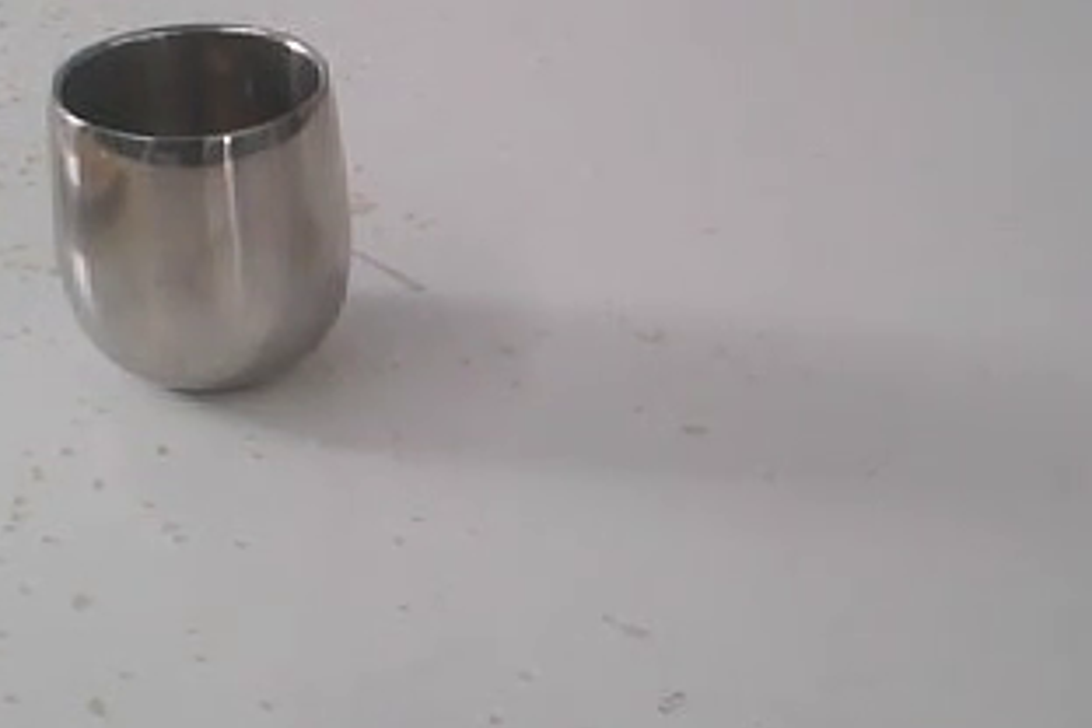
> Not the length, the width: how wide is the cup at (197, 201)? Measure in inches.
3.0 inches
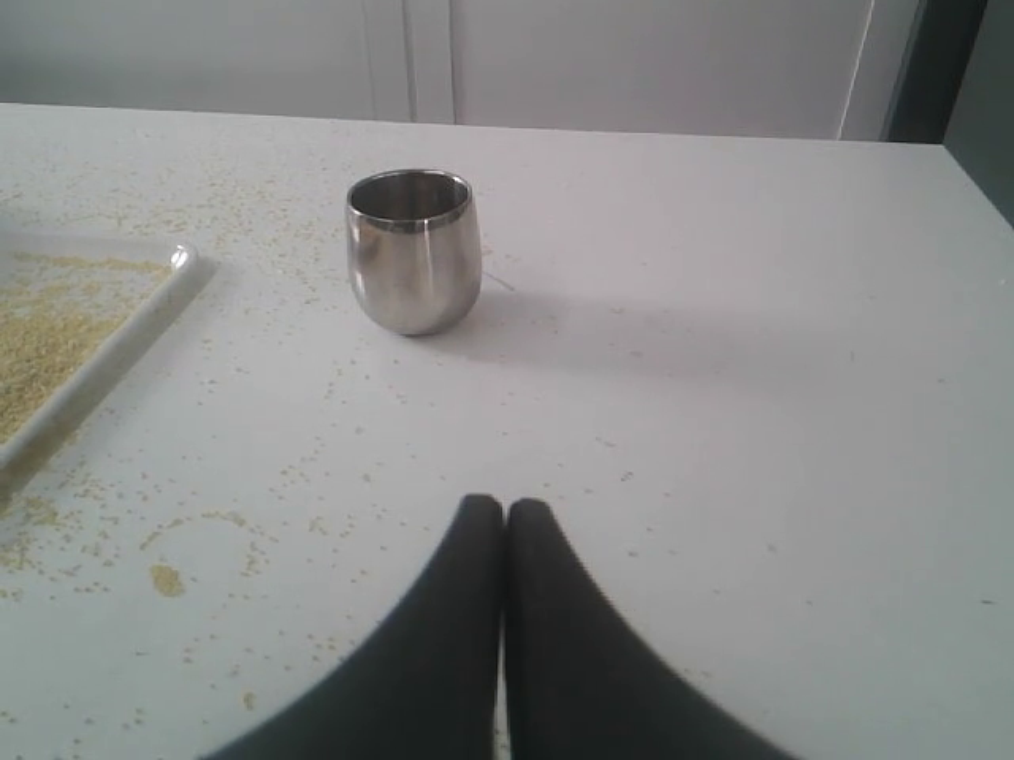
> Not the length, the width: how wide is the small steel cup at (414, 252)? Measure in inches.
3.0 inches
